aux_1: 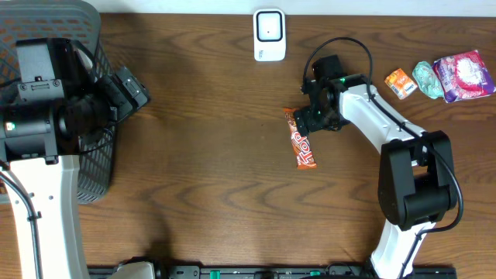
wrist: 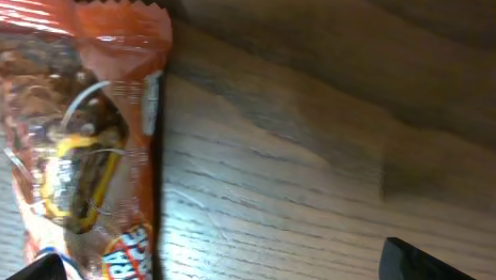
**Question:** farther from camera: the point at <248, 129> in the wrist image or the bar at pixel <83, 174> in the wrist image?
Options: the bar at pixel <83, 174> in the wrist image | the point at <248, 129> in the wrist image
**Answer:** the point at <248, 129> in the wrist image

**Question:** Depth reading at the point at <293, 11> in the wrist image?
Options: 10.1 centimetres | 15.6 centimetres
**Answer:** 10.1 centimetres

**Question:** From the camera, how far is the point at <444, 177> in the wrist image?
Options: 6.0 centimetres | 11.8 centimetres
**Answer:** 11.8 centimetres

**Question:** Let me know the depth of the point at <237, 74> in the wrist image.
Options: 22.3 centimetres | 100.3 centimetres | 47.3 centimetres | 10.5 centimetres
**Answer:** 10.5 centimetres

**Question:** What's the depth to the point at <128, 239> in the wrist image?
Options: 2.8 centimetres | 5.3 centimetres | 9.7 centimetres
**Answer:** 9.7 centimetres

